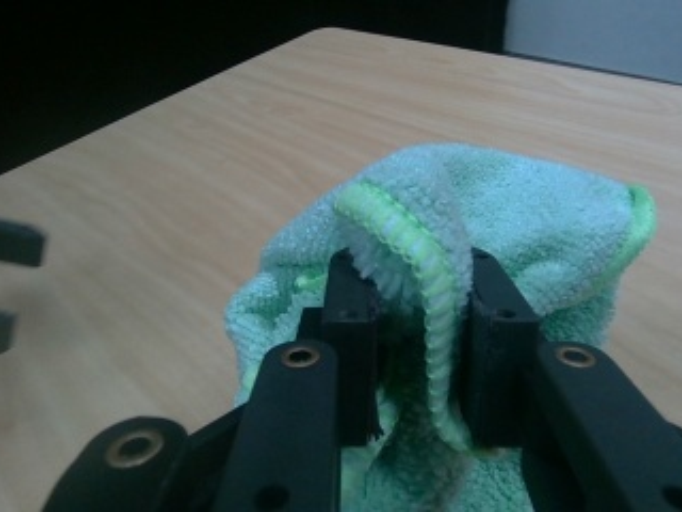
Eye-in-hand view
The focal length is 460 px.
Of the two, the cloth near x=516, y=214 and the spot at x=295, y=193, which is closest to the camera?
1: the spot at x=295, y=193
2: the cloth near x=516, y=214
2: the cloth near x=516, y=214
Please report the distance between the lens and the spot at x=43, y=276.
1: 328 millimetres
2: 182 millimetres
1: 328 millimetres
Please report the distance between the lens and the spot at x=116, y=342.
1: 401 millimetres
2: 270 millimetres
2: 270 millimetres
